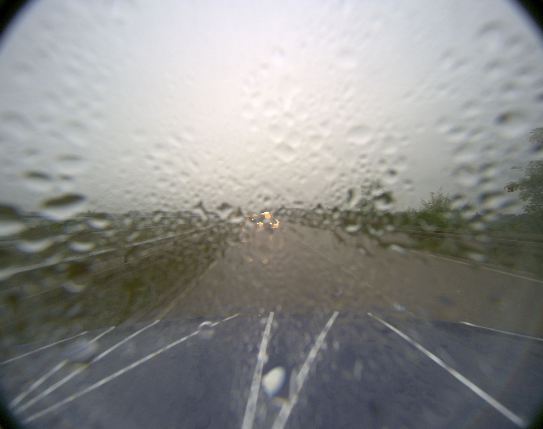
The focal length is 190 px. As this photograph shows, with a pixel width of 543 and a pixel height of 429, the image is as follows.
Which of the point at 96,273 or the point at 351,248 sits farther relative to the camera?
the point at 351,248

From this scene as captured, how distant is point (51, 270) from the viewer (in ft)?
15.5

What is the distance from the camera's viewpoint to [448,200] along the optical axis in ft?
41.7

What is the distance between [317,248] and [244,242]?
14.8ft

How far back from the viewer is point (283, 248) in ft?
30.4

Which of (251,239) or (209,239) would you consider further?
(251,239)

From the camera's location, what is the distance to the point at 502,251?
546 centimetres

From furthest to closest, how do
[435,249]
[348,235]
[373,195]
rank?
1. [373,195]
2. [348,235]
3. [435,249]

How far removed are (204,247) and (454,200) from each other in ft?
55.8

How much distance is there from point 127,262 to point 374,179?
2095cm

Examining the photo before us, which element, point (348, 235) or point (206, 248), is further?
point (348, 235)

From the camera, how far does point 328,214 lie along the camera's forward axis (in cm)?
3141

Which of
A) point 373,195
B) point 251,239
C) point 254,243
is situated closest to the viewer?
point 254,243

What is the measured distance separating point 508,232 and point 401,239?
407 centimetres

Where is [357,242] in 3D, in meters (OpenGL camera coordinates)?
(4.77, -1.46, -10.67)

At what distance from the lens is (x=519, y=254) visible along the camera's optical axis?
16.3 ft

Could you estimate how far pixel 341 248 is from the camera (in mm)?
8780

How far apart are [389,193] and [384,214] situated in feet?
6.99

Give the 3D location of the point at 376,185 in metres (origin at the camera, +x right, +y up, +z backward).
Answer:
(10.80, 3.22, -19.83)

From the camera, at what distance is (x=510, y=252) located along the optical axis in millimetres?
5257

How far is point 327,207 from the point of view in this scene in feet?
101

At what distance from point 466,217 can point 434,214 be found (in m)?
1.67

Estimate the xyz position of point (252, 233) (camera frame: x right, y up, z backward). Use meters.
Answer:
(-1.71, -1.47, -16.24)
